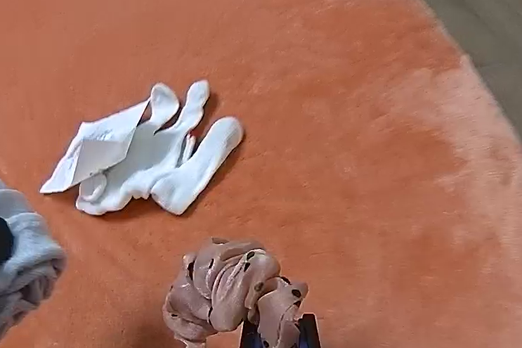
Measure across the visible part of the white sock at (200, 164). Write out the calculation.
Actual size ≈ 7.0 cm
Edges: (160, 205), (240, 125)
Apparent size = sqrt((240 - 160)^2 + (205 - 125)^2) = 113 px
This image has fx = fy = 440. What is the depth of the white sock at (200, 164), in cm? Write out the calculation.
Depth = focal length * actual size / apparent size = 440 * 7.0 / 113 = 27.3 cm
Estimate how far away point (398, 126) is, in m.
0.245
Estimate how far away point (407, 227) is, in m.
0.210
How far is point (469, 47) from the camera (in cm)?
95.3
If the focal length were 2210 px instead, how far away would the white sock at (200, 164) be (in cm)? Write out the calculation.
Depth = focal length * actual size / apparent size = 2210 * 7.0 / 113 = 136.9 cm
